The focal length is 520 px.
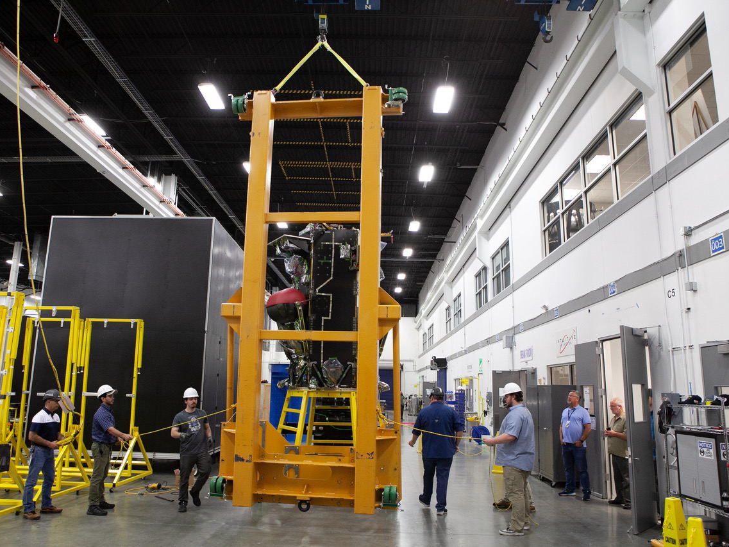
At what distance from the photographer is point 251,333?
4.47m

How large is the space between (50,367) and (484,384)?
12.3 meters

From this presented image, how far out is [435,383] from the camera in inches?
1061

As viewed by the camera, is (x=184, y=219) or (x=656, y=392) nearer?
(x=656, y=392)

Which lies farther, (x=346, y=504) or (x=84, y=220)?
(x=84, y=220)

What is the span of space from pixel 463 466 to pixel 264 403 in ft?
28.2

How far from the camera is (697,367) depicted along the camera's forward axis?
5956 mm

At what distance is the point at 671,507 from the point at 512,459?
185 cm

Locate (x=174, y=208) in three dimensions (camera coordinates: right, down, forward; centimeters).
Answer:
(-556, -191, 1509)

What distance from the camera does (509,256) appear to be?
14.6 metres

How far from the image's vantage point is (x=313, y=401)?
7.38 metres

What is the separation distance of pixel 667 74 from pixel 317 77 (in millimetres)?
7756

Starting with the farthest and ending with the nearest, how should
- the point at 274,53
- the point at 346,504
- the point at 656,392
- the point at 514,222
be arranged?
the point at 514,222, the point at 274,53, the point at 656,392, the point at 346,504

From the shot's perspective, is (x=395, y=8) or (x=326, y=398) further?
(x=395, y=8)

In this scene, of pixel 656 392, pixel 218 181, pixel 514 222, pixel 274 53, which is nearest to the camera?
pixel 656 392

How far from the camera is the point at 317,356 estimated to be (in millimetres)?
6915

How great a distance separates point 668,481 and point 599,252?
3769 mm

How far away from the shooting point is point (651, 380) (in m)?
7.09

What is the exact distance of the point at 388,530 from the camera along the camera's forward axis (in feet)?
20.4

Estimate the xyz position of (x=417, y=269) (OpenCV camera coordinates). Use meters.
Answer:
(3.35, -0.24, 32.97)

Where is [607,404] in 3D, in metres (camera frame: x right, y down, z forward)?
(3.98, 2.16, 8.61)

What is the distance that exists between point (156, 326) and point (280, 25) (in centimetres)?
656

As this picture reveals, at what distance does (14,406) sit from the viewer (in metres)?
9.45
